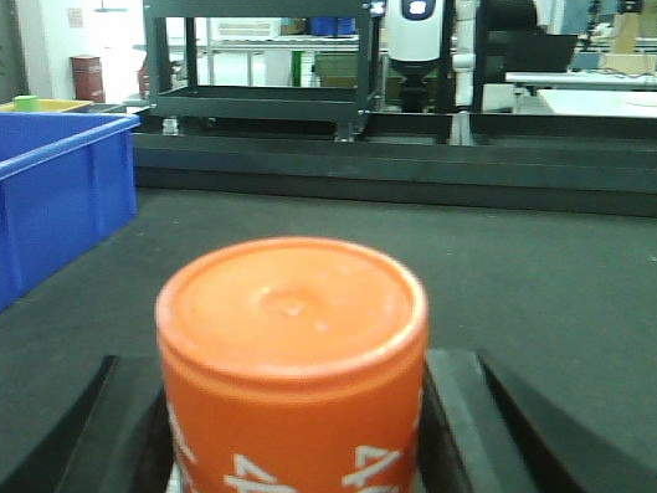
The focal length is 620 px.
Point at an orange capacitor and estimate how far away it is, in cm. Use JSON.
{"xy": [296, 383], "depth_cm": 8.3}
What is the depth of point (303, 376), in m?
0.084
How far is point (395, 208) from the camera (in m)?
1.057
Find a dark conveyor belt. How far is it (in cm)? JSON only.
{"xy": [538, 284], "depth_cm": 77.6}
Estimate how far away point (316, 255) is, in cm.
11.4
